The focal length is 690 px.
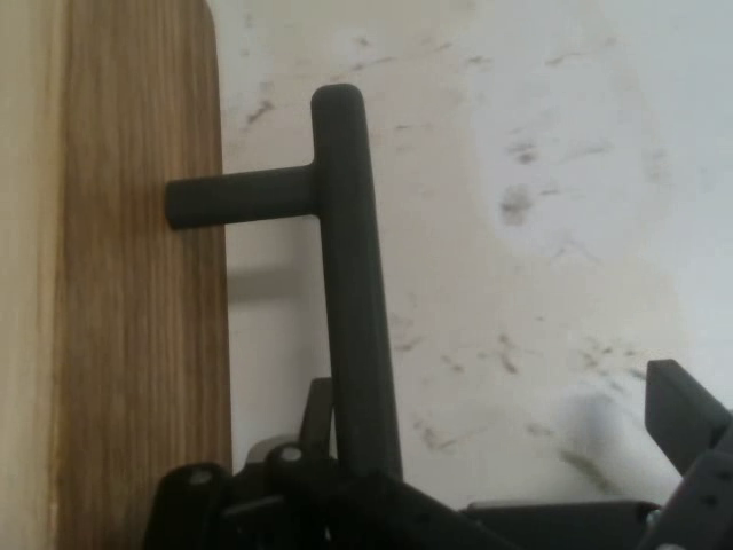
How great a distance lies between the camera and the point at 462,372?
0.762 ft

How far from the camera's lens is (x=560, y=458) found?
221 mm

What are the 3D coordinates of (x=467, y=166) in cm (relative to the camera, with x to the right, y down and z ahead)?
(3.7, -3.9, 25.2)

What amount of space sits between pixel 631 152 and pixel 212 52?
16.1cm

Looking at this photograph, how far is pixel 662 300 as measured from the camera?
23.0 centimetres

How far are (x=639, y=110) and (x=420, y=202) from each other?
8.4cm

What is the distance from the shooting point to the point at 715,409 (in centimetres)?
14.5

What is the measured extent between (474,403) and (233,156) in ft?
0.422

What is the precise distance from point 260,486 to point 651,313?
15.6cm

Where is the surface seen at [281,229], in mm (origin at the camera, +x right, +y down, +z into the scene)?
(-32, -16, 255)

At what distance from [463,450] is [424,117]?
0.399 feet

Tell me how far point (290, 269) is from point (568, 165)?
0.348 feet

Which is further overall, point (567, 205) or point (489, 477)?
point (567, 205)

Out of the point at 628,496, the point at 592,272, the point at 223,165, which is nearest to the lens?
the point at 628,496

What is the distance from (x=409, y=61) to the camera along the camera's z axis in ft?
0.876

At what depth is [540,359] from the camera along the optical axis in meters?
0.230

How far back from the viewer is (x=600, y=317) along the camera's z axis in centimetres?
23.1

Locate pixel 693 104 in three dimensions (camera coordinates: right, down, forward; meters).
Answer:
(0.115, -0.060, 0.248)

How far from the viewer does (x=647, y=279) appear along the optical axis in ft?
0.764

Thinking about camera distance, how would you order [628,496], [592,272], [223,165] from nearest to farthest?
[628,496]
[592,272]
[223,165]

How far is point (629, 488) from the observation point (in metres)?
0.216

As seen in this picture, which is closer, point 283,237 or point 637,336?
point 637,336
